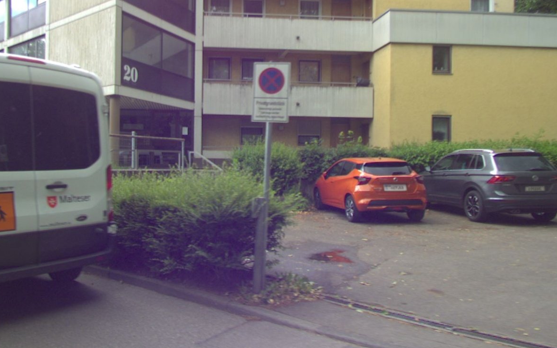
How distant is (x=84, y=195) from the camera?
395cm

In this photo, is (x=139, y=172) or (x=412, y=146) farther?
(x=412, y=146)

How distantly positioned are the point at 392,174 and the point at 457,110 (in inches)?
397

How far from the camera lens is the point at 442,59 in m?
21.5

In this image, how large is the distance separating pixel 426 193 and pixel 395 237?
2.23 metres

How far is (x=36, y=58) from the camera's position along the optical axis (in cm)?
365

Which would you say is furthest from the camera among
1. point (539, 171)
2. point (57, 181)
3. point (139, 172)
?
point (539, 171)

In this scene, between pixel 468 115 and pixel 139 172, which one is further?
pixel 468 115

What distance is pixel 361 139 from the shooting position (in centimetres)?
2202

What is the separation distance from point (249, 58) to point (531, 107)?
11.5 metres

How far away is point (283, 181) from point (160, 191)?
8.38 metres

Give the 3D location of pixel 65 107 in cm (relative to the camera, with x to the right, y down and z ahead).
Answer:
(-181, -55, 381)

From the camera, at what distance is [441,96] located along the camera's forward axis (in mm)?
19452

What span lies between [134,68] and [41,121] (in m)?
1.17

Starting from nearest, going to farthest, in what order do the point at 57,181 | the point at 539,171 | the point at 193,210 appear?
the point at 57,181
the point at 193,210
the point at 539,171

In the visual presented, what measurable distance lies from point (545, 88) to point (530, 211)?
1149cm

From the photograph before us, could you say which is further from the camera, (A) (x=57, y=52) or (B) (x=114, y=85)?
(B) (x=114, y=85)

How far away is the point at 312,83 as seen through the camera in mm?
19943

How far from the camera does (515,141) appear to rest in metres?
19.2

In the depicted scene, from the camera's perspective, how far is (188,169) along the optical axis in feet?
18.1

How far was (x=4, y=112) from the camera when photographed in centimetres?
346

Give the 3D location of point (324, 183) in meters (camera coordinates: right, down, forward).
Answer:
(1.22, 0.23, 13.26)

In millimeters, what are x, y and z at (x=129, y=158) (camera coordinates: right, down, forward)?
(-1462, -144, 4480)
